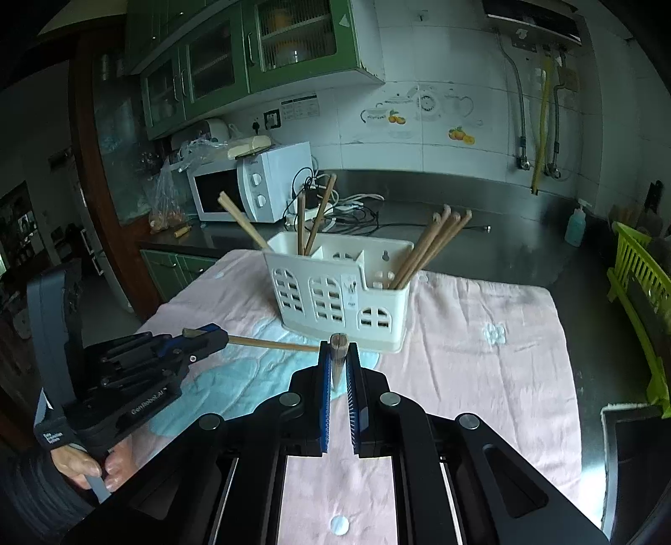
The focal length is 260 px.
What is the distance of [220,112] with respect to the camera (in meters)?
0.836

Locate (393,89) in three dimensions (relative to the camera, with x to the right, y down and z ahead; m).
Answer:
(0.214, -0.717, 0.726)

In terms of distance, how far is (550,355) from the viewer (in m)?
0.284

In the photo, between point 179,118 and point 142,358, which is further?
point 179,118

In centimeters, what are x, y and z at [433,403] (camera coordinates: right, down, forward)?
(11.9, 14.3, 27.2)

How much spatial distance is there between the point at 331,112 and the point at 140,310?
139.2 centimetres

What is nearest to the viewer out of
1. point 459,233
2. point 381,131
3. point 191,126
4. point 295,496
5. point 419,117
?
point 295,496

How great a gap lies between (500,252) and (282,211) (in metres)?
0.695

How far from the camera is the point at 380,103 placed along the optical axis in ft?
2.553

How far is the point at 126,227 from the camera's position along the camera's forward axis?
954 millimetres

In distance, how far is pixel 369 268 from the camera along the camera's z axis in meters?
0.346

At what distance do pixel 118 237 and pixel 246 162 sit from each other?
81.3cm

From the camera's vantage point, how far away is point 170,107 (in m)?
0.772

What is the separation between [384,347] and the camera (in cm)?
34.6

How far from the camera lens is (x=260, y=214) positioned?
82.9 centimetres

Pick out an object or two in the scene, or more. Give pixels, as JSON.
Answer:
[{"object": "chopstick", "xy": [269, 345]}]

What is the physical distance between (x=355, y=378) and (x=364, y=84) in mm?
1028

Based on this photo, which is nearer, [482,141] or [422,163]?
[482,141]
